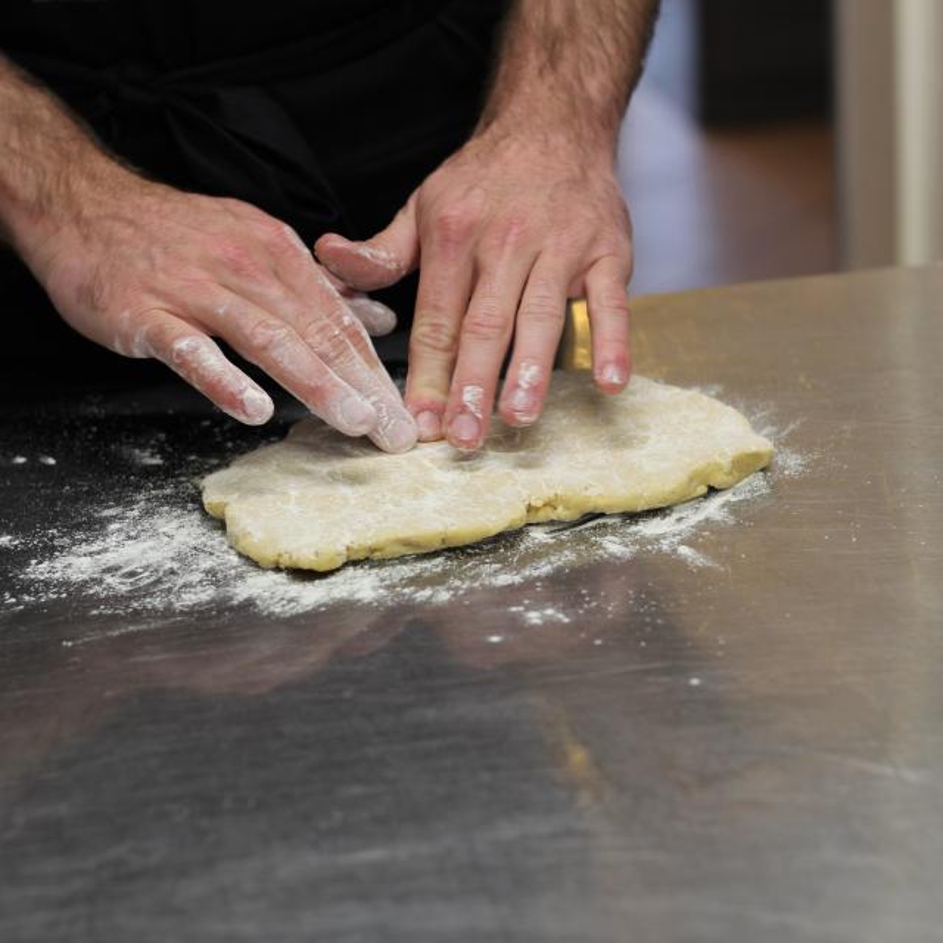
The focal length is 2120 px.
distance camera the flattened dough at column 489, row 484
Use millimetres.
911 millimetres

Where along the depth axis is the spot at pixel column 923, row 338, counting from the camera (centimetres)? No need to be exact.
109 centimetres

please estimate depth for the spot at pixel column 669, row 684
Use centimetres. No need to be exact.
77 centimetres

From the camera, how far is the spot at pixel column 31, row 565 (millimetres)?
893 millimetres

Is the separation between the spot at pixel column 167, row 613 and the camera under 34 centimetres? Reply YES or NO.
NO

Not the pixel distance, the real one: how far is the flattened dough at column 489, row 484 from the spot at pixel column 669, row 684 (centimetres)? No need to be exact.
17 centimetres

